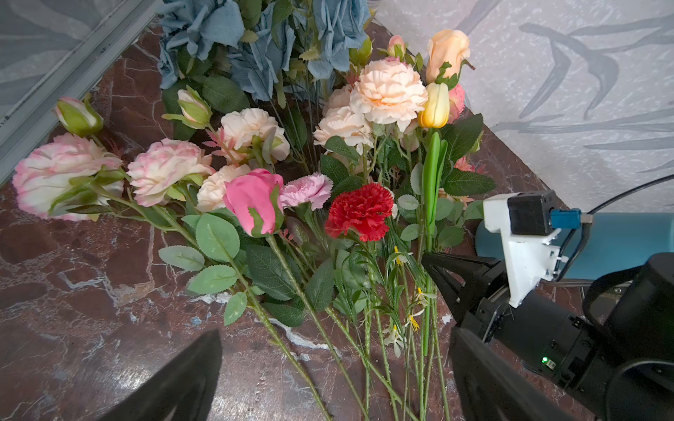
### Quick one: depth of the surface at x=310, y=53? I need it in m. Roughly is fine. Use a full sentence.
In this image, the depth of the surface at x=310, y=53 is roughly 0.22 metres.

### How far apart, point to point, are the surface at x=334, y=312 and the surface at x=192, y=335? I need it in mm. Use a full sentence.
The direct distance between the surface at x=334, y=312 and the surface at x=192, y=335 works out to 165 millimetres.

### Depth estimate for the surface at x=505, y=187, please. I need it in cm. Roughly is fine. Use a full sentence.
From the viewpoint of this photo, the surface at x=505, y=187 is 49 centimetres away.

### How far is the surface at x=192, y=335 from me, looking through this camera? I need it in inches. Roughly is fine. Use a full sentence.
The z-distance from the camera to the surface at x=192, y=335 is 10 inches.

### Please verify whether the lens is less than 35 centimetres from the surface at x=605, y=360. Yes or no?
yes

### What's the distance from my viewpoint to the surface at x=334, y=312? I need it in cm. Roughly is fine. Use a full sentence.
From the lens, the surface at x=334, y=312 is about 32 centimetres away.

